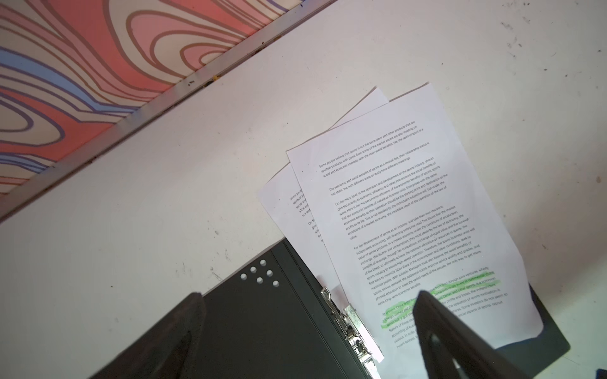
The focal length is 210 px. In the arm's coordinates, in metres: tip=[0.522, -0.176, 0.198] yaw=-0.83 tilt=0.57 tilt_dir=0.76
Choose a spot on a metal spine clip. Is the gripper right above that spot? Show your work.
Metal spine clip: pixel (357, 334)
Where the gripper would land: (304, 244)
Gap right in the picture ≈ 0.064 m
Gap up in the picture ≈ -0.102 m
Picture right, in the arm's axes = (cos(yaw), sin(yaw)) = (cos(-0.83), sin(-0.83)) = (0.675, -0.738)
Picture up, in the arm's axes = (-sin(yaw), cos(yaw)) = (0.738, 0.675)
Move = gap right * picture right + gap up * picture up = 0.064 * (0.675, -0.738) + (-0.102) * (0.738, 0.675) = (-0.032, -0.116) m
Target = tip + move = (0.522, -0.176) + (-0.032, -0.116) = (0.490, -0.292) m
Length of the move = sqrt((-0.032)^2 + (-0.116)^2) = 0.120 m
Lined up (within 0.02 m)? 0.120 >= 0.02, so no
